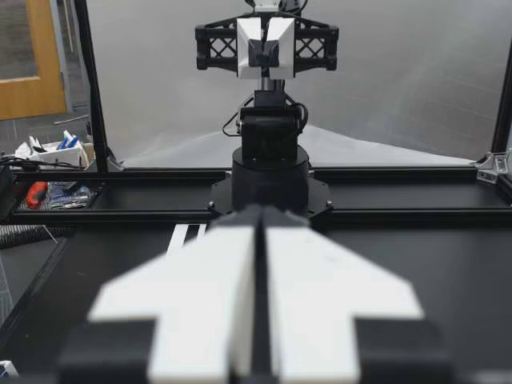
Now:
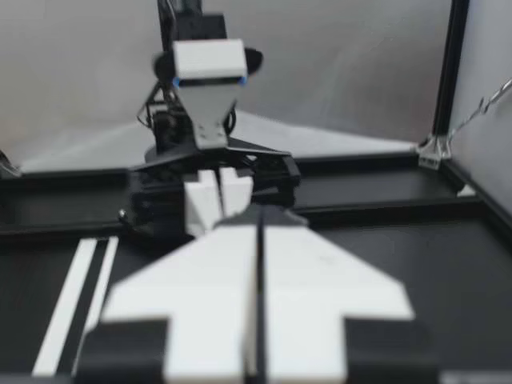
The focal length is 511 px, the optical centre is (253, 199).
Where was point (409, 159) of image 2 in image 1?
[467, 173]
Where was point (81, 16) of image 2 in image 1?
[181, 38]
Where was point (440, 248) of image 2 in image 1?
[490, 248]
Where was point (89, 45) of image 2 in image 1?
[186, 62]
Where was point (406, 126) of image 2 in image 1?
[467, 144]
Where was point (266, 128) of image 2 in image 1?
[335, 140]
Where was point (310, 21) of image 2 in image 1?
[381, 45]
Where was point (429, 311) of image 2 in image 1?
[476, 297]
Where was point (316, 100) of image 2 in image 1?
[382, 117]
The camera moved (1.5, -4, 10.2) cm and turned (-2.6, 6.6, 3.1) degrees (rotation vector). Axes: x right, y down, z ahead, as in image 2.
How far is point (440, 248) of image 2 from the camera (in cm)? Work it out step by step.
Match in image 1: (490, 248)
Lens distortion: small
Corrected for the turn = (490, 248) rotated by (2.6, -6.6, -3.1) degrees = (423, 212)
Shift in y = 212 - 248 = -36 px
Pixels from centre = 212 - 199 = 13 px
Depth = (focal length · move down - pixels from centre · move ahead) / shift = (511 · (-4) - 13 · 10.2) / (-36) = (-2044 - 132.6) / (-36) = -2176.6 / (-36) = 60.5 cm
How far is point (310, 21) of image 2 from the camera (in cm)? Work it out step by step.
Match in image 1: (381, 45)
Lens distortion: small
Corrected for the turn = (381, 45) rotated by (2.6, -6.6, -3.1) degrees = (312, 18)
Shift in y = 18 - 21 = -3 px, too small to triangulate
Depth ≈ 82.9 cm
